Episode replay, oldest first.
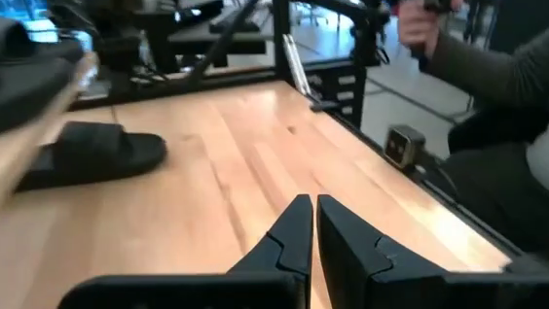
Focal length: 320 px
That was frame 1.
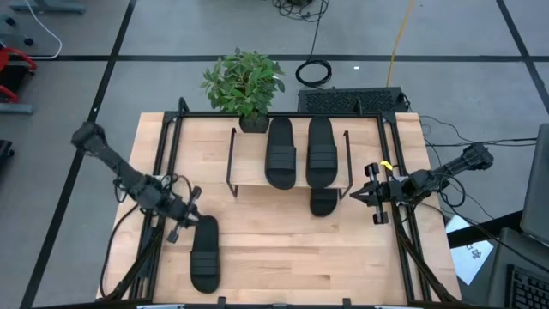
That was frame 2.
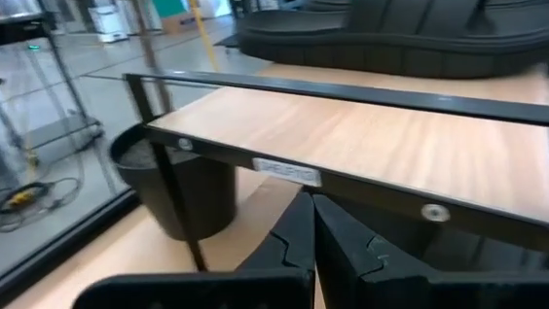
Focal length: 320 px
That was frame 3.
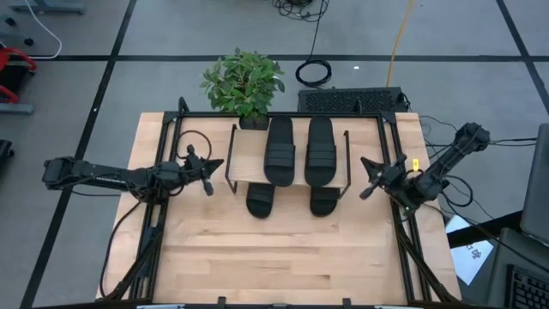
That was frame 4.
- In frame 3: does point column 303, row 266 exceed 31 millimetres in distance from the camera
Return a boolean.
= true
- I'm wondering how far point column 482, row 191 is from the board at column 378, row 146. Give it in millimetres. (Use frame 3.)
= 46
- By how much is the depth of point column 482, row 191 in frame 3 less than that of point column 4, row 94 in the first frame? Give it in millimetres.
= 108
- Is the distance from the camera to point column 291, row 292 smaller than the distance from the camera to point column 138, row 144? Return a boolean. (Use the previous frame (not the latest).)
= true
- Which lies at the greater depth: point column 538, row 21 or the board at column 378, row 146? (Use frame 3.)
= point column 538, row 21
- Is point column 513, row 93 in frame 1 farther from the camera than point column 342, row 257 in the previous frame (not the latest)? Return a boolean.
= true
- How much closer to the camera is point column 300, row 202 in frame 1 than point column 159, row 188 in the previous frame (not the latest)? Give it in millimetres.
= 172
